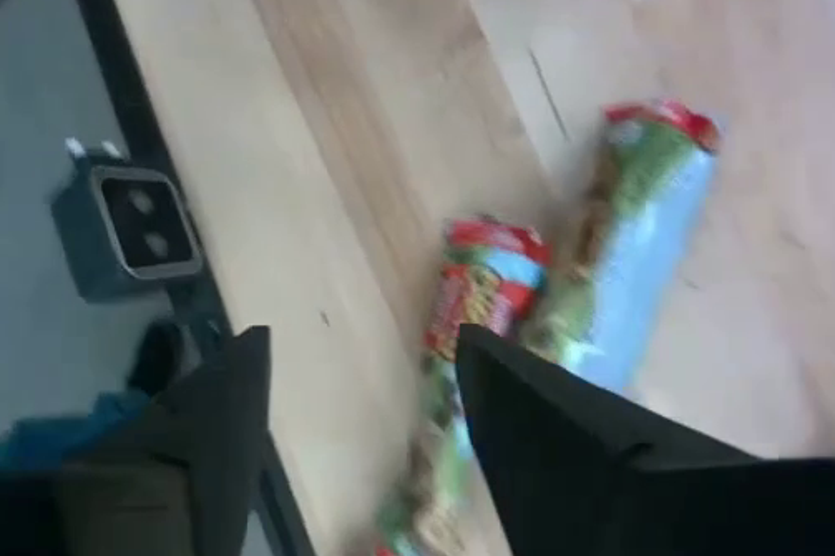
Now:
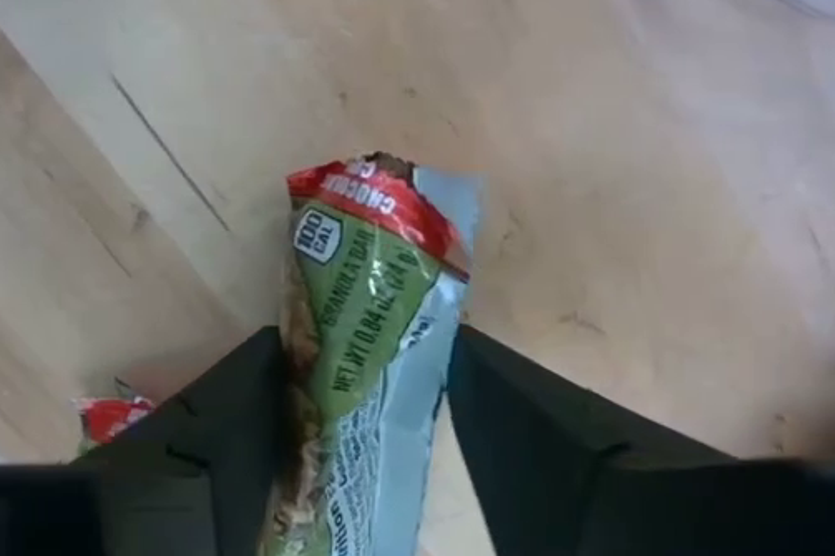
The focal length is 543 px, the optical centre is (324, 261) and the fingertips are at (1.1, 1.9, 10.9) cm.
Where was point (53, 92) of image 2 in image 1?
[493, 53]
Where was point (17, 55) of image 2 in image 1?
[480, 32]
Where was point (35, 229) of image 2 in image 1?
[452, 124]
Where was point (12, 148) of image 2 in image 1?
[458, 79]
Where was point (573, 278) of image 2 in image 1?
[789, 207]
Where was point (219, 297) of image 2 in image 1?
[548, 178]
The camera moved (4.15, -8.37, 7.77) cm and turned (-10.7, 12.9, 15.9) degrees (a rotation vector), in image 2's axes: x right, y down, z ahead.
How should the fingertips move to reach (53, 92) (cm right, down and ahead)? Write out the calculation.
Same point in image 1: (493, 53)
Lens distortion: small
Without the rotation = (493, 53) rotated by (10.7, -12.9, -15.9) degrees = (296, -89)
Disparity in x = 296 - 53 = 243 px
Pixels from centre = 296 - 324 = -28 px
Depth = (focal length × move right - pixels from centre × move ahead) / disparity = (543 × 4.15 - (-28) × 7.77) / 243 = (2253.45 - (-217.56)) / 243 = 2471.01 / 243 = 10.2 cm
Right of the camera = (x - centre x) × depth / focal length = (53 - 324) × 10.2 / 543 = -5.1 cm
Down from the camera = (y - centre y) × depth / focal length = (92 - 261) × 10.2 / 543 = -3.2 cm
From the fingertips = (right, down, depth) - fingertips = (-5.1, -3.2, 10.2) - (1.1, 1.9, 10.9) = (-6.2, -5.1, -0.7) cm
Between the fingers? no
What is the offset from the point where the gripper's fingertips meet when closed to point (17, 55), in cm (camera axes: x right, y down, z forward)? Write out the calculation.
Same point in image 1: (480, 32)
Lens distortion: small
Without the rotation = (480, 32) rotated by (10.7, -12.9, -15.9) degrees = (277, -111)
Disparity in x = 277 - 17 = 260 px
Pixels from centre = 277 - 324 = -47 px
Depth = (focal length × move right - pixels from centre × move ahead) / disparity = (543 × 4.15 - (-47) × 7.77) / 260 = (2253.45 - (-365.19)) / 260 = 2618.64 / 260 = 10.1 cm
Right of the camera = (x - centre x) × depth / focal length = (17 - 324) × 10.1 / 543 = -5.7 cm
Down from the camera = (y - centre y) × depth / focal length = (55 - 261) × 10.1 / 543 = -3.8 cm
From the fingertips = (right, down, depth) - fingertips = (-5.7, -3.8, 10.1) - (1.1, 1.9, 10.9) = (-6.8, -5.7, -0.8) cm
Between the fingers? no
